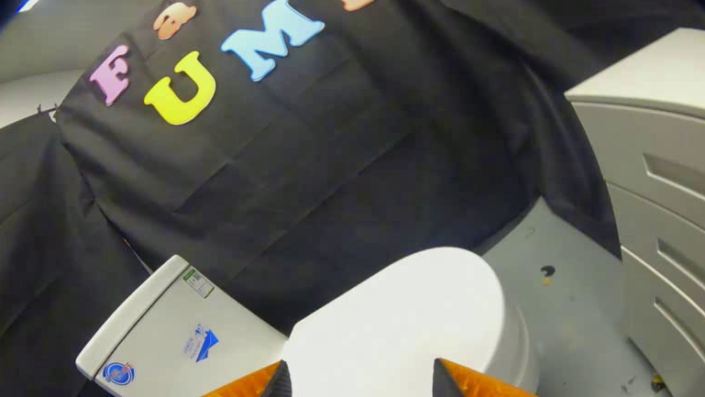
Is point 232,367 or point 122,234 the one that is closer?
point 232,367

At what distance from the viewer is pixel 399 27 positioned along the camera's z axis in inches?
37.96

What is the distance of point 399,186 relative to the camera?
1.053 m

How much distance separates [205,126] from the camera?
1.052m

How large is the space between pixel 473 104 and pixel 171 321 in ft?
3.797

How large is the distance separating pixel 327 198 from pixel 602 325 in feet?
3.143

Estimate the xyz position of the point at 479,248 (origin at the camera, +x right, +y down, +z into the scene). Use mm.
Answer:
(464, 202, 1018)

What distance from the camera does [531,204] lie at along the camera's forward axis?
104.6 cm

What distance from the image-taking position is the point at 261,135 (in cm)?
104.8

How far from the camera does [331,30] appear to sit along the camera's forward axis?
3.308ft

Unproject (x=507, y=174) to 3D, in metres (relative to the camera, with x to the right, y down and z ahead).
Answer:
(0.586, -0.122, 1.042)

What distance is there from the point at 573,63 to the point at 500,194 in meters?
0.648

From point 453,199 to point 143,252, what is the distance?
4.126 ft

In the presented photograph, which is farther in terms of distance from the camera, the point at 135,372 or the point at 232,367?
the point at 232,367

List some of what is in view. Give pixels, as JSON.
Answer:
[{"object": "closed toilet lid", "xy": [384, 347]}]

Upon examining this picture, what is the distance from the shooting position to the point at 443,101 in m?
1.006

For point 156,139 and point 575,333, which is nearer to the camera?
point 575,333

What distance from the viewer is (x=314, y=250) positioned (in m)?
1.074
